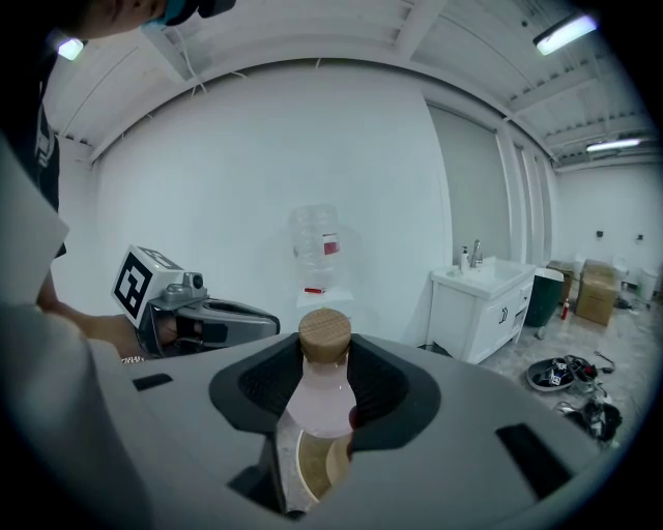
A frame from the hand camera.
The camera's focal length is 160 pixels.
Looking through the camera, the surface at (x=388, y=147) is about 979mm away.
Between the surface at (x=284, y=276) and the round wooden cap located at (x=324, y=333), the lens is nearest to the round wooden cap located at (x=324, y=333).
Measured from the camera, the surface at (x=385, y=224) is 1052mm away.
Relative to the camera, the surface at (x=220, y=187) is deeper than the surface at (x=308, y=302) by 138mm.
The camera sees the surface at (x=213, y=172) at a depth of 889mm.
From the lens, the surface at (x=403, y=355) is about 72mm away.
